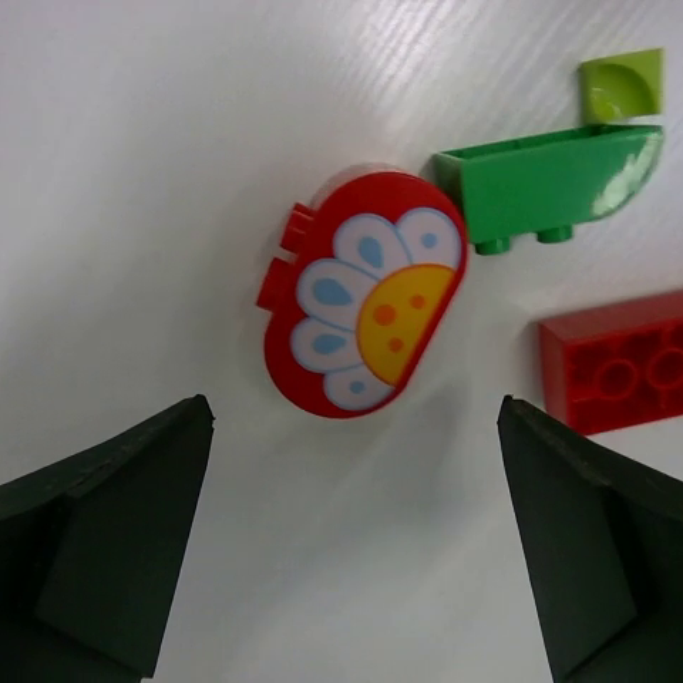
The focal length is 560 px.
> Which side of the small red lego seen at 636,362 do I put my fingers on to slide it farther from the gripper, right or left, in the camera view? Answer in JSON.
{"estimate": "left"}
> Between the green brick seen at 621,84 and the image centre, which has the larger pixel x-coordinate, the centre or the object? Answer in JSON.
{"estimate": "the object"}
